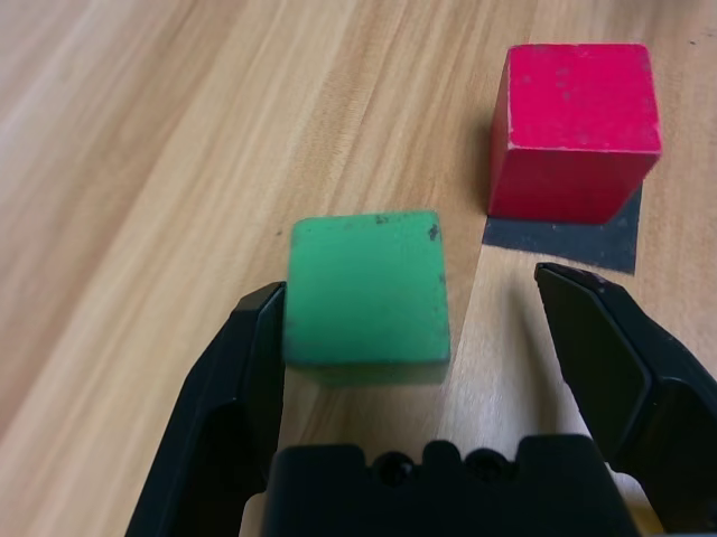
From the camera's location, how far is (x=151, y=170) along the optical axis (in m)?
0.19

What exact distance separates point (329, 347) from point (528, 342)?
0.227 feet

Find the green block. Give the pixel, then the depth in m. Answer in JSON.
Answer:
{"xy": [368, 293], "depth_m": 0.113}

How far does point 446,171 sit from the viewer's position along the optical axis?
0.555 feet

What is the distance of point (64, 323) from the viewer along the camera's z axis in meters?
0.16

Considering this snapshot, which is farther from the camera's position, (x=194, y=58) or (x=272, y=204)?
(x=194, y=58)

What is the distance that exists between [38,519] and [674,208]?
0.760 ft

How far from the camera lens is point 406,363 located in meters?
0.11

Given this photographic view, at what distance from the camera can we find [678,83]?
0.17 meters

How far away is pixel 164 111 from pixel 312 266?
13.2 centimetres

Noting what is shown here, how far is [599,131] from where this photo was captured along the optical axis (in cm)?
12.3

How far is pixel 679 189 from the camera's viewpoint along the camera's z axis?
0.508 ft

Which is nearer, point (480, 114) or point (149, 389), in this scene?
point (149, 389)

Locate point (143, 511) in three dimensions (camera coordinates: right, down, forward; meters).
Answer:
(-0.029, 0.033, 0.060)

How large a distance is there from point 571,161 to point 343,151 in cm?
8.7

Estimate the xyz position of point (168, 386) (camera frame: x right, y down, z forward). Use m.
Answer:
(-0.064, 0.039, 0.149)

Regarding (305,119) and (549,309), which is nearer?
(549,309)

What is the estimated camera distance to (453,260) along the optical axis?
15.4 centimetres
